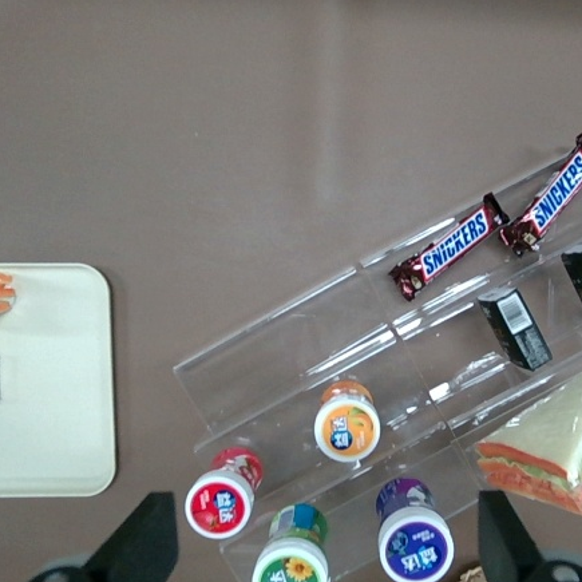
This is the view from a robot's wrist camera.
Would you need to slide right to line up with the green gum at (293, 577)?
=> No
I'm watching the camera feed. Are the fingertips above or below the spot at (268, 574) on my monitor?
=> Above
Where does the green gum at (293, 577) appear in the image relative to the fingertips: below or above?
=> Below
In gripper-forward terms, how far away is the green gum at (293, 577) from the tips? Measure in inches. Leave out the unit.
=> 7.9
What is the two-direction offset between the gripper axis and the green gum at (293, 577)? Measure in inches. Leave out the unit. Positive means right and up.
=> (-1.7, -6.4)
